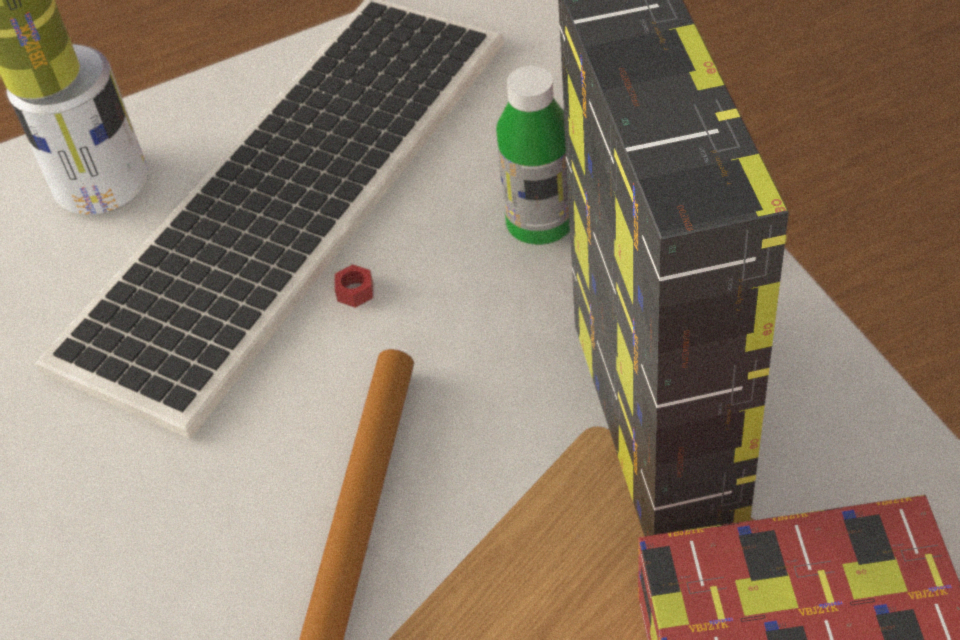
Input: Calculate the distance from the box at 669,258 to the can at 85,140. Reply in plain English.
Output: I'd say 53.5 centimeters.
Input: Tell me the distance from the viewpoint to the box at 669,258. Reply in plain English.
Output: Approximately 60.9 centimeters.
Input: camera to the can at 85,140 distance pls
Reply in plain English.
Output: Estimated at 98.5 centimeters.
